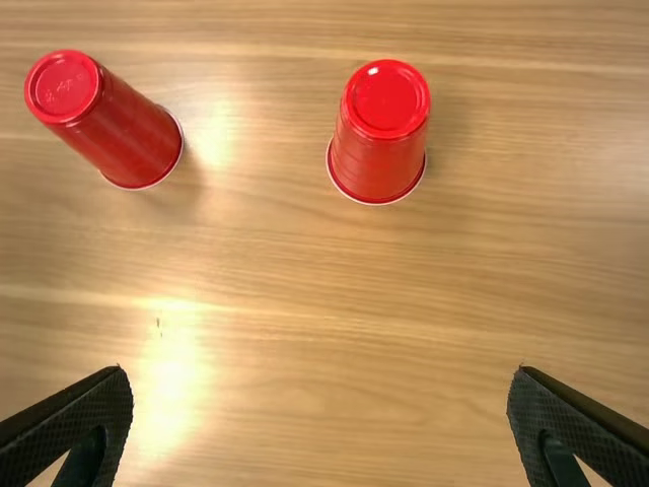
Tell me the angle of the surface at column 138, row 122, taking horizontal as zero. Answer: Around 84 degrees.
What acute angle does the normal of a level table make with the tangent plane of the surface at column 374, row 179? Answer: Around 10 degrees.
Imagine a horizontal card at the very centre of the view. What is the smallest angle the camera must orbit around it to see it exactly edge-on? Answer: Around 81 degrees.
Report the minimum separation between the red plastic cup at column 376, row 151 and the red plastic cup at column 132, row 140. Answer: Around 14.9 cm.
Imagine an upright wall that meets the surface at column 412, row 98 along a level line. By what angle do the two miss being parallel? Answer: Around 86 degrees.
